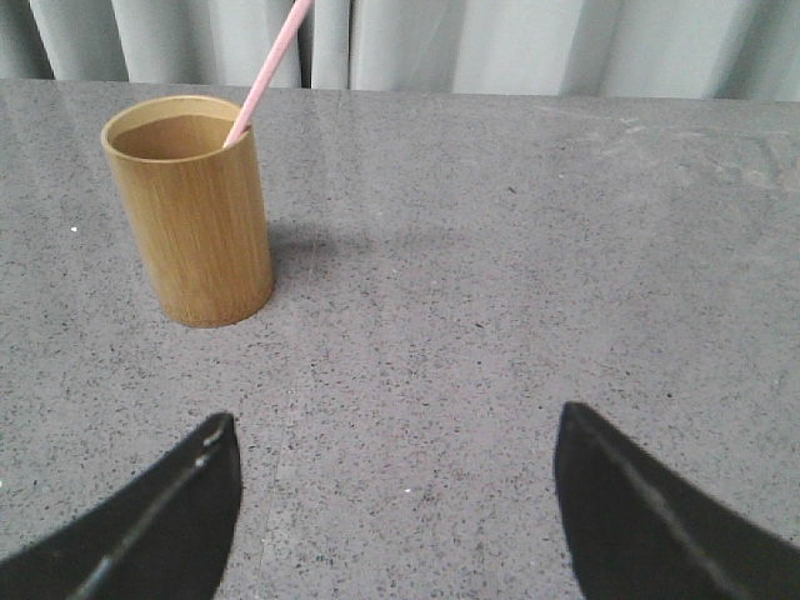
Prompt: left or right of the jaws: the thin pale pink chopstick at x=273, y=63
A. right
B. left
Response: B. left

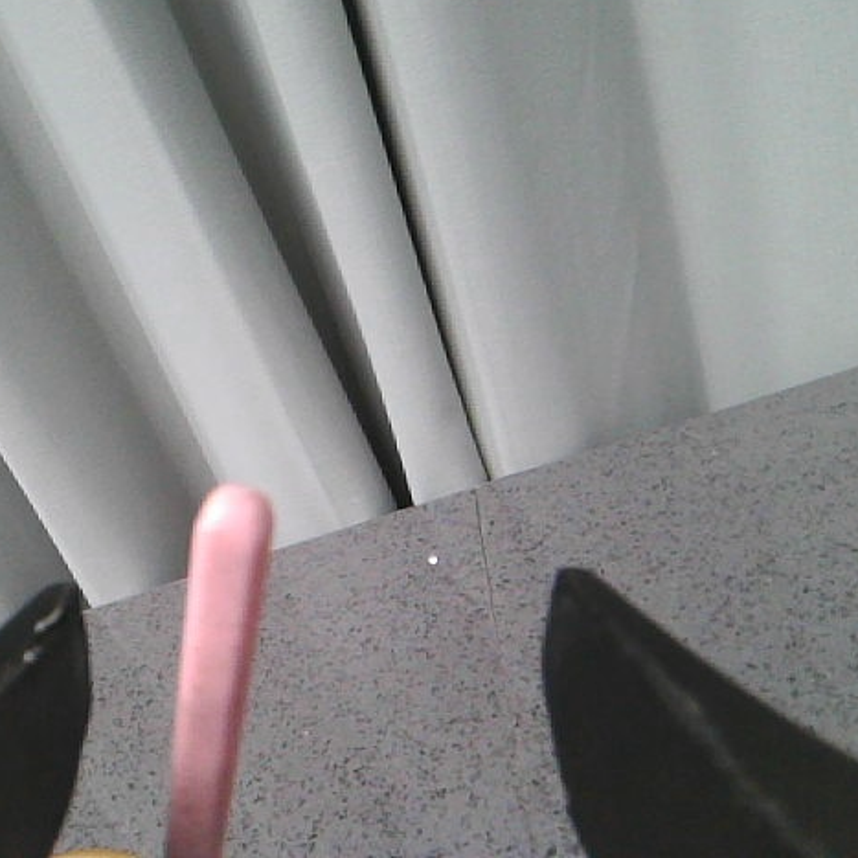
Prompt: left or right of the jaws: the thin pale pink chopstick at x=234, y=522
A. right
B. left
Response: B. left

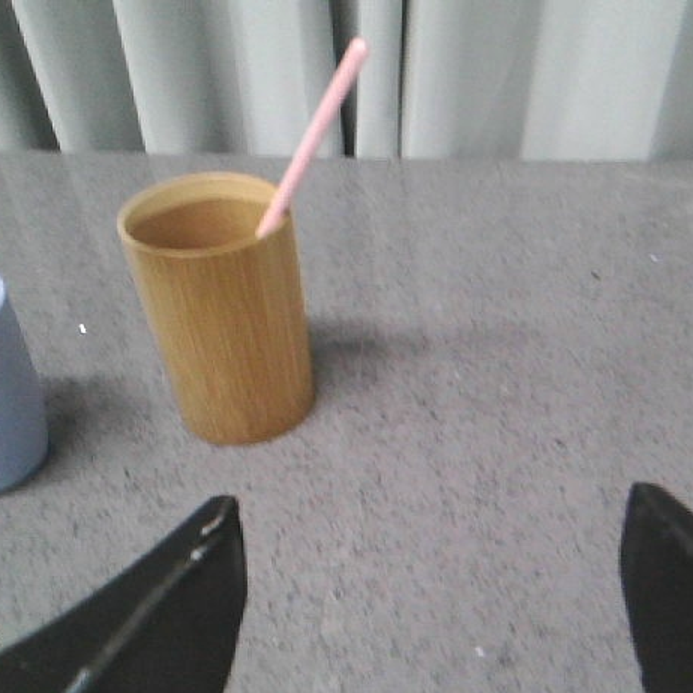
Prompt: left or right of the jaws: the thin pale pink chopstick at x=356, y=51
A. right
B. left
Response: B. left

